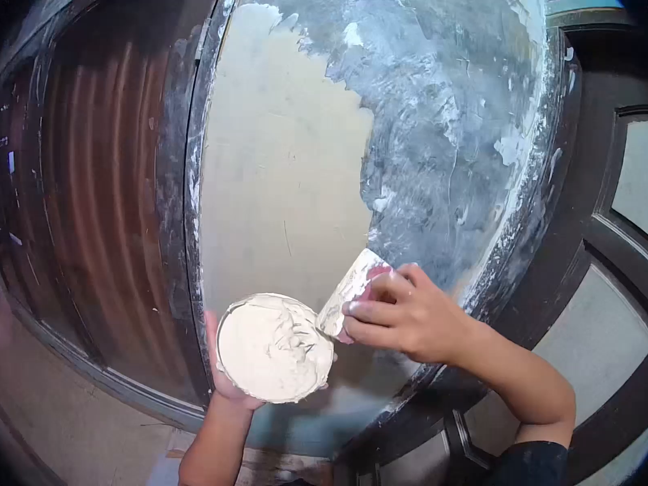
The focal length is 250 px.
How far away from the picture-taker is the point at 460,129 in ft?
1.111

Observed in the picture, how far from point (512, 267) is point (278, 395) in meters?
0.479

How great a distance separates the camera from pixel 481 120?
325 mm

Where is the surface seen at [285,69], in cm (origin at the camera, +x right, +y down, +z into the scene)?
(-5.8, -26.2, 30.6)

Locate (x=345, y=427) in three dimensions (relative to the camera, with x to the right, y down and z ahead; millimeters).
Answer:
(83, 712, 768)

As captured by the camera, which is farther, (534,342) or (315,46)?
(534,342)

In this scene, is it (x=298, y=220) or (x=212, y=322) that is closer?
(x=212, y=322)

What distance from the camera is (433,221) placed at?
1.361 ft

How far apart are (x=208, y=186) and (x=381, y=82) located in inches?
12.98

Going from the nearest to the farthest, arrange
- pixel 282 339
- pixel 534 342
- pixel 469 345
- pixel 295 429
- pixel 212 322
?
pixel 469 345, pixel 212 322, pixel 282 339, pixel 534 342, pixel 295 429

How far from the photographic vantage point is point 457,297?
0.496 metres

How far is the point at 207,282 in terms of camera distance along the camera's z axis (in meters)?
0.477

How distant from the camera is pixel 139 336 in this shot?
888 mm

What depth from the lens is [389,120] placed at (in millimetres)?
340

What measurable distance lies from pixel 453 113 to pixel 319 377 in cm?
43.8

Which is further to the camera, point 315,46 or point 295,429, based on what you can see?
point 295,429

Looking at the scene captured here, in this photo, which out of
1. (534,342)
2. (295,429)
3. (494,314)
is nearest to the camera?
(534,342)

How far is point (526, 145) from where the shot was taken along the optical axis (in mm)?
333

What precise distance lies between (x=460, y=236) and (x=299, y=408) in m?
0.712

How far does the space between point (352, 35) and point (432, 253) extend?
0.408m

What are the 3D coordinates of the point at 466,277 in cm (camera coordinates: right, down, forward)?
(30.8, 7.3, 47.3)

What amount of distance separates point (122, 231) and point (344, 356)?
84.0cm

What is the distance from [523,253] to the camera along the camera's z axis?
1.257 feet
